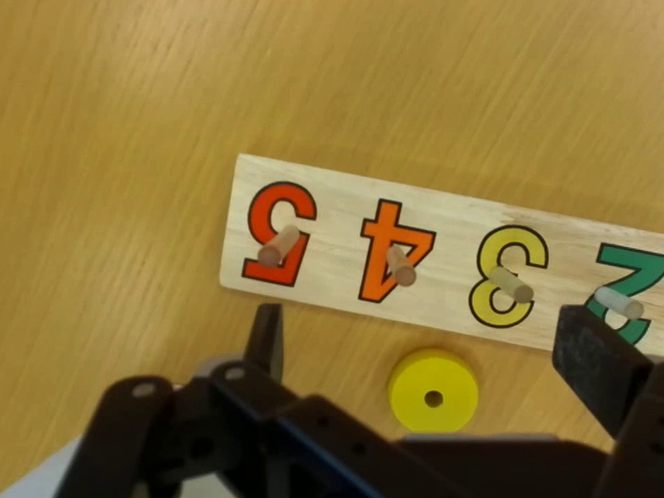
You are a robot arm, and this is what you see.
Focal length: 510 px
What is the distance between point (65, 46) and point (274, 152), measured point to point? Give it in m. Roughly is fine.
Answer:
0.09 m
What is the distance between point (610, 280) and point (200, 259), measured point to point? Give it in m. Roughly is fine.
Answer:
0.16 m
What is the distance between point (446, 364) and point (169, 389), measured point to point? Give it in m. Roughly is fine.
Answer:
0.13 m
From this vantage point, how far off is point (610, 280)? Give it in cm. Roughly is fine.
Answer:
20 cm
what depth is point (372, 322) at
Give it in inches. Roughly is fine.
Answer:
9 in
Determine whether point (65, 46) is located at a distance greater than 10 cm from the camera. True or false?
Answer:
true
